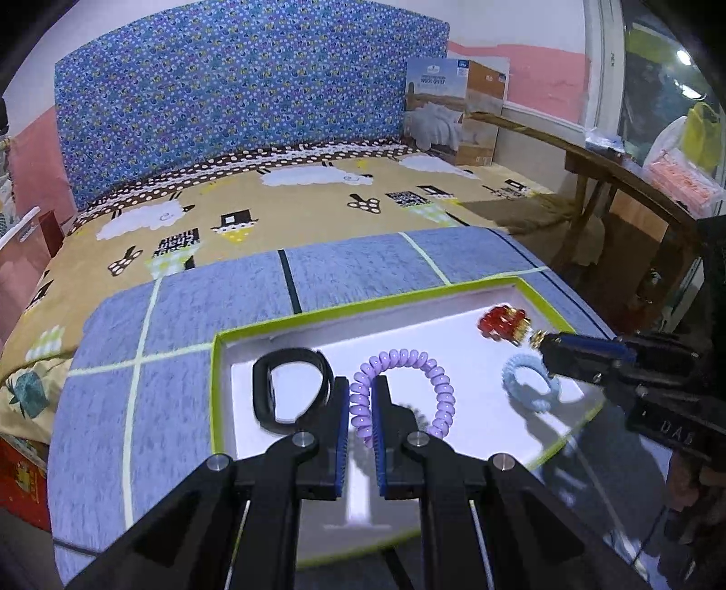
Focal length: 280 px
Estimate, in the real 3D scene, the distance from the spot at pixel (478, 395) to the spot at pixel (303, 269). [m] Roughly is fine. My estimate is 0.21 m.
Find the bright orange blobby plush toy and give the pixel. I can't spot any bright orange blobby plush toy.
Point to the tray, then give the depth in m. (292, 322), 0.20 m
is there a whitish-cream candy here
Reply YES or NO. NO
